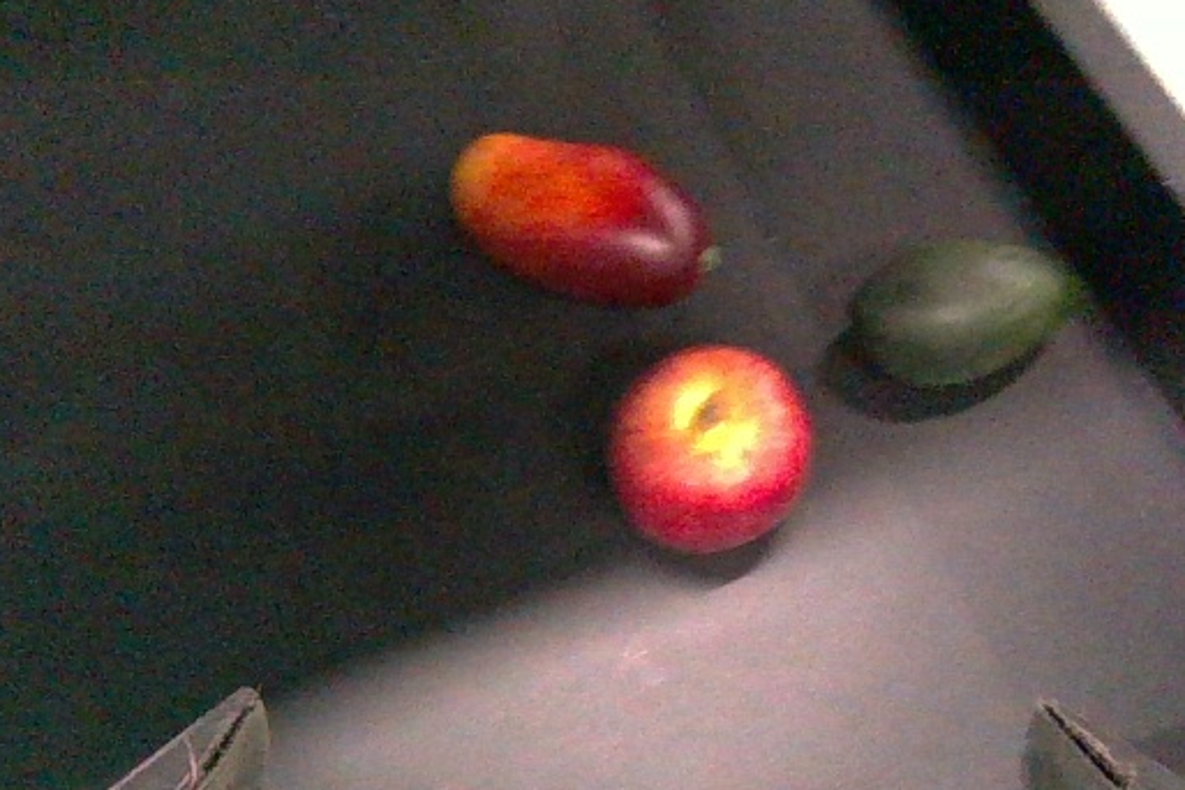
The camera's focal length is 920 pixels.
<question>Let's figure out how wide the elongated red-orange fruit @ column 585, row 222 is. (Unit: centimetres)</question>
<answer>approximately 6.8 cm</answer>
